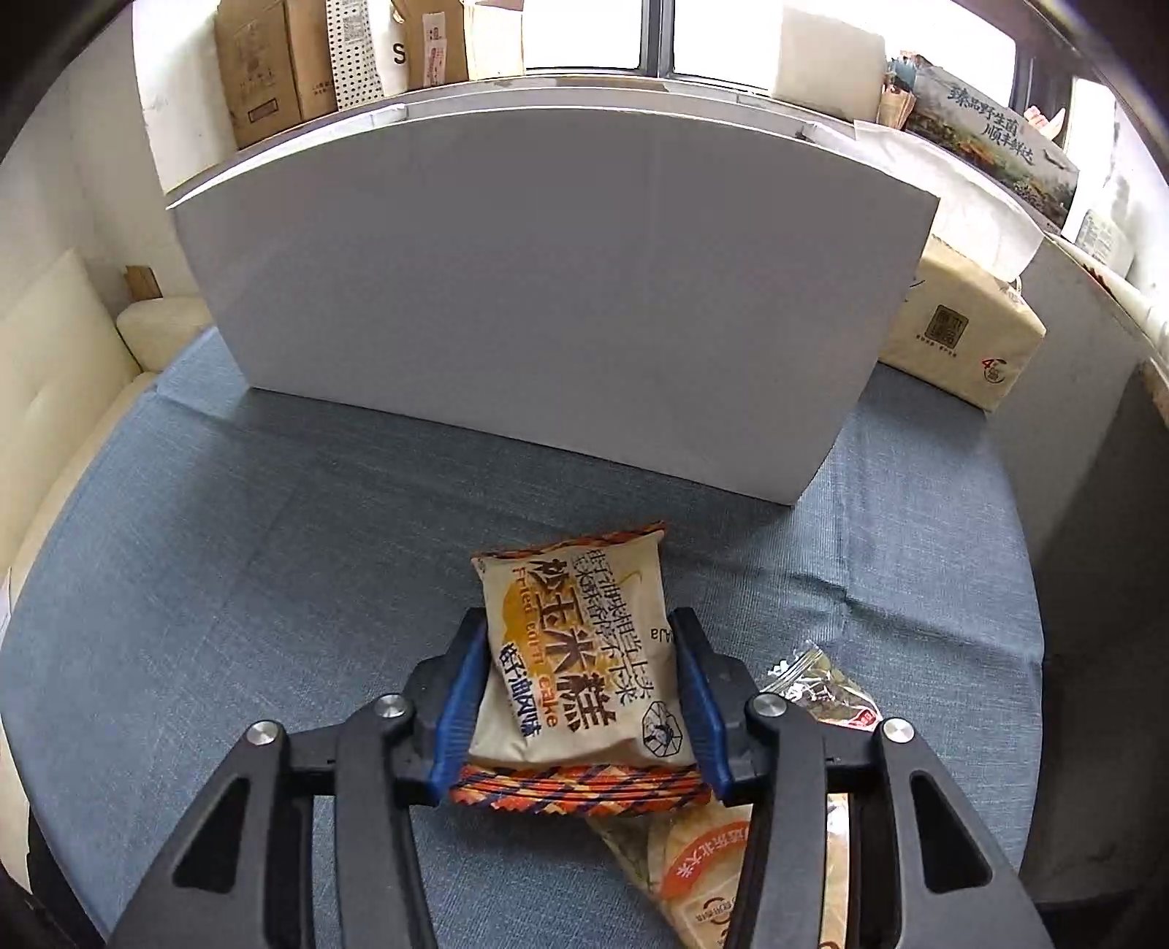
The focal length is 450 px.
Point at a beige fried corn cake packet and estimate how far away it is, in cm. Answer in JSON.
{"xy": [582, 683], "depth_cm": 9.7}
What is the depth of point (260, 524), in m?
0.151
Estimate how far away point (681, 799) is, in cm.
8.5
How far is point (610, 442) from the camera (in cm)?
15.6
